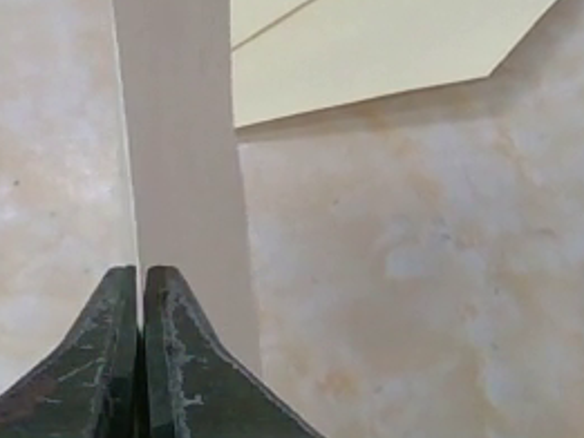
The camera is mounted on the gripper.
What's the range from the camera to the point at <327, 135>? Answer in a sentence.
Relative to the camera, the point at <327, 135> sits at a depth of 41.9 cm.
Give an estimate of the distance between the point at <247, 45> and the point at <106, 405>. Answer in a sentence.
The vector from the point at <247, 45> to the point at <106, 405> has a length of 35.5 cm.
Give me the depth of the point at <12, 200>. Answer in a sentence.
The camera is separated from the point at <12, 200> by 41.2 cm.
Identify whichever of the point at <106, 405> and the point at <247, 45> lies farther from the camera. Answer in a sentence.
Comparing how far the point at <106, 405> and the point at <247, 45> are from the camera, the farther is the point at <247, 45>.
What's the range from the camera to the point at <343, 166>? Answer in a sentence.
The point at <343, 166> sits 41.3 cm from the camera.
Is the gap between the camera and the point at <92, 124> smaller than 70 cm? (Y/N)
Y
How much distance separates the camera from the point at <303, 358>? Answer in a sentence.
In this image, the depth of the point at <303, 358> is roughly 38.3 cm.
